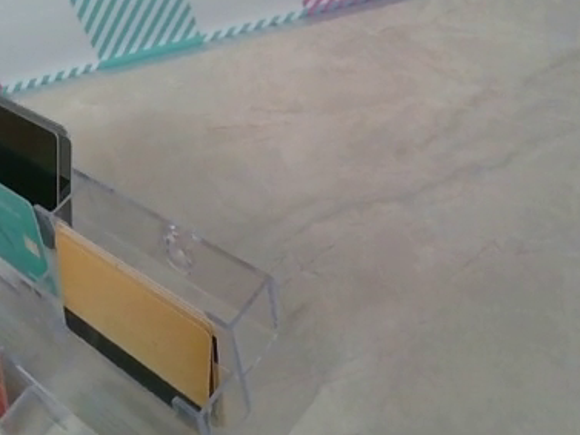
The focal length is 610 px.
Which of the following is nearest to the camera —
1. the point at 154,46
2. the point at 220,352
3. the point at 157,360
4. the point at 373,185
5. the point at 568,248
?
the point at 220,352

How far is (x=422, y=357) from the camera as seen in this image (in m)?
0.278

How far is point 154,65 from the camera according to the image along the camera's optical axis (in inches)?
18.25

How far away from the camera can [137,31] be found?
0.487m

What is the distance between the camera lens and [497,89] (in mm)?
381

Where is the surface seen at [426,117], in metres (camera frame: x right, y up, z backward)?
(0.085, 0.062, -0.377)

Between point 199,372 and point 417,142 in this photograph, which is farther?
point 417,142

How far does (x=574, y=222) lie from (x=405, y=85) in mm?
145

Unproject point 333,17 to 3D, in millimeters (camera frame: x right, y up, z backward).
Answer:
(33, 153, -465)

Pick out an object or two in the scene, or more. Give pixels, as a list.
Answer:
- clear tray [246,300]

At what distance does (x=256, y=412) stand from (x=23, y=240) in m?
0.131

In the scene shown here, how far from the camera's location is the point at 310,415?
0.884ft

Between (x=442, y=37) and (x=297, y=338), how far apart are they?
0.248 meters

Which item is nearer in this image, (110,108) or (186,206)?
(186,206)

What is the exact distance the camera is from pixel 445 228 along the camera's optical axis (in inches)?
12.66

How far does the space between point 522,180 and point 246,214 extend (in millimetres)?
155

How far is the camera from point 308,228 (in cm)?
33.8

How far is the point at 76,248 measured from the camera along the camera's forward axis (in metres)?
0.231
